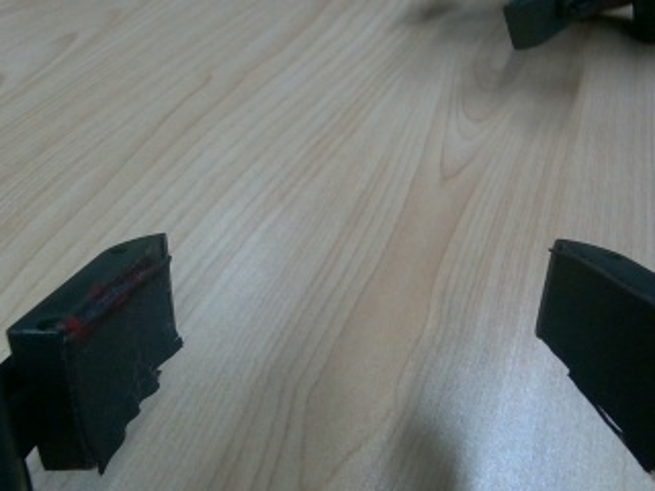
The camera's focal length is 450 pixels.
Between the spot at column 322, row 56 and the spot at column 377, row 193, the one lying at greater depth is the spot at column 322, row 56.
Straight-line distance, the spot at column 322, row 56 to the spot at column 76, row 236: 0.161 metres.
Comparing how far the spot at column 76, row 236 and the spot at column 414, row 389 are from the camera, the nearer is the spot at column 414, row 389.
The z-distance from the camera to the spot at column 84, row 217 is 0.162 metres.
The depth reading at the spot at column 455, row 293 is 0.149 metres.
